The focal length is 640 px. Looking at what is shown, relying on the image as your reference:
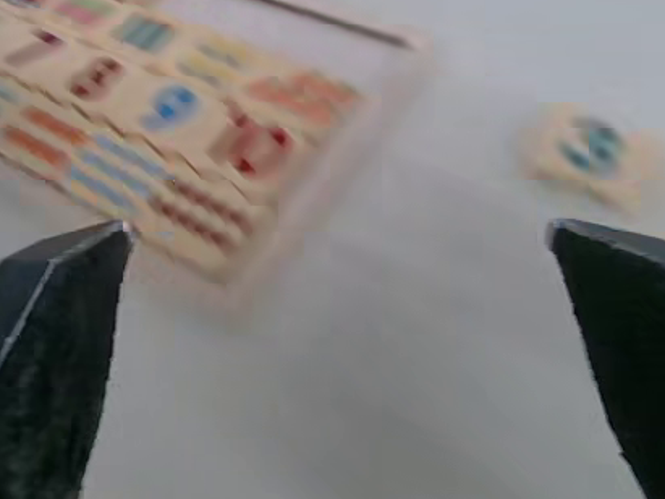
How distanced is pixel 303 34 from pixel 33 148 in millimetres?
112

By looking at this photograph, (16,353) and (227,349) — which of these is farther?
(227,349)

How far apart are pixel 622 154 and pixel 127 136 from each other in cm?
16.4

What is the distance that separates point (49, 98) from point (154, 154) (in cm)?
5.7

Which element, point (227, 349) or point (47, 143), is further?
point (47, 143)

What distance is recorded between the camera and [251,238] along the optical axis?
19.3cm

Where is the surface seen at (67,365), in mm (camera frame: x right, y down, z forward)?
(-30, 13, 71)

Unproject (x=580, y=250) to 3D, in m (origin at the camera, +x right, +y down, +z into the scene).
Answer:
(0.036, 0.000, 0.095)

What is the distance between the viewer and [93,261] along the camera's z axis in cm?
8.2

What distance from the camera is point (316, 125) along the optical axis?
0.217m

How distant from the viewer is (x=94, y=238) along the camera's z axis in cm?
8.6

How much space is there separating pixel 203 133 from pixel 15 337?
0.533 ft

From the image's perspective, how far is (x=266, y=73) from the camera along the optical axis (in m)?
0.233

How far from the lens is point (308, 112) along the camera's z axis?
22.0 cm

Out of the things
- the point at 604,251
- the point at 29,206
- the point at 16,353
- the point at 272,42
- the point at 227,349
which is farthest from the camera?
the point at 272,42

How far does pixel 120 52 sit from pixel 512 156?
154 mm

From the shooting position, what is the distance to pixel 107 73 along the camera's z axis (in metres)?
0.236

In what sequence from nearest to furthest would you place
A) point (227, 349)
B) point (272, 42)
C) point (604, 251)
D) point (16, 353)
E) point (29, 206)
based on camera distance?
point (16, 353) → point (604, 251) → point (227, 349) → point (29, 206) → point (272, 42)

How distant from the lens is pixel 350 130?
21.7 cm

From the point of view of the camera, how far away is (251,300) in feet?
0.606

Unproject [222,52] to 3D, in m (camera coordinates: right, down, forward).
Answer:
(-0.043, -0.076, 0.241)

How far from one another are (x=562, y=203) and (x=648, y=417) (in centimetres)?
12.4

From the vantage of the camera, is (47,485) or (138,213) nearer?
(47,485)
